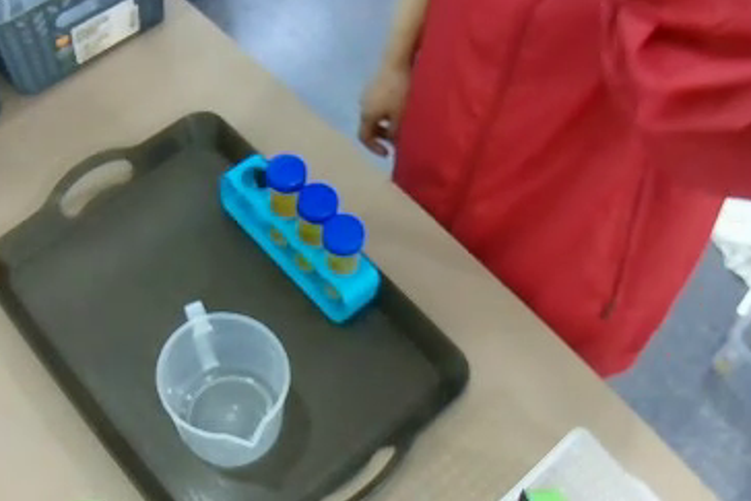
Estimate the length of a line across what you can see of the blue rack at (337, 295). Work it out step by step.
Physical size: about 17.3 cm
Edges: (234, 169), (363, 304)
Size in the image = sqrt((363 - 234)^2 + (304 - 169)^2) = 187 px
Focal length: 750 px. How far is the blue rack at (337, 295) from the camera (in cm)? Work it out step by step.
Distance = focal length * physical size / size in the image = 750 * 17.3 / 187 = 69.4 cm
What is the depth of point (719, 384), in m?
1.635
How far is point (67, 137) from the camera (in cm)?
76.3
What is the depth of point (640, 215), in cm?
58.3
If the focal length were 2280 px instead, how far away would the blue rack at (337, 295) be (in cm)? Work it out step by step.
Distance = focal length * physical size / size in the image = 2280 * 17.3 / 187 = 210.9 cm
